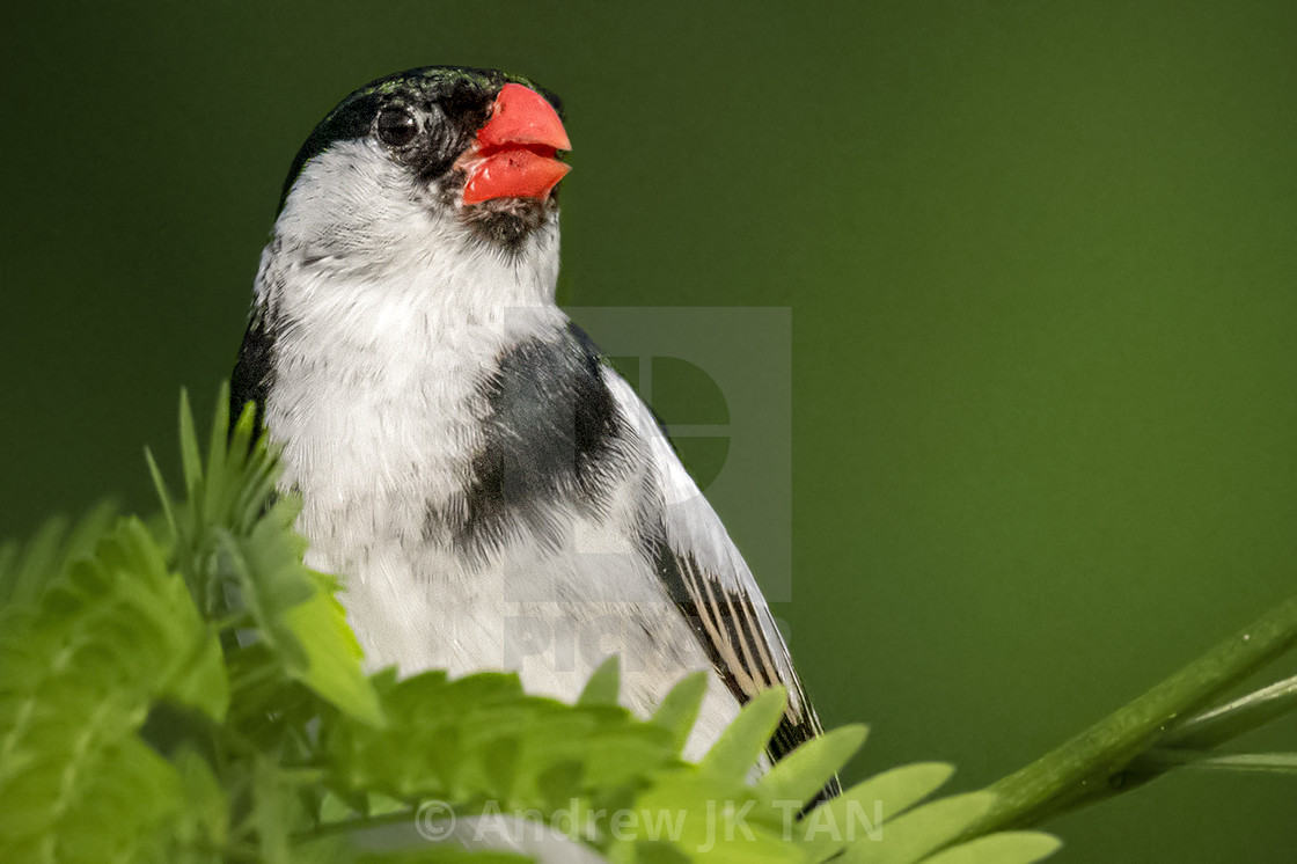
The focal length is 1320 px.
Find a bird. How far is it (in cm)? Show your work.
Position in the image: (485, 419)
Edges: (320, 123), (688, 756)
Size in the image = √((688 − 320)² + (756 − 123)²) = 732 px
Physical size ≈ 6.0 cm
Distance = focal length × physical size / size in the image = 1320 × 6.0 / 732 = 10.8 cm
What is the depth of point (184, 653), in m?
0.047
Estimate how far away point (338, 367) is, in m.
0.105
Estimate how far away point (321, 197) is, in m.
0.121
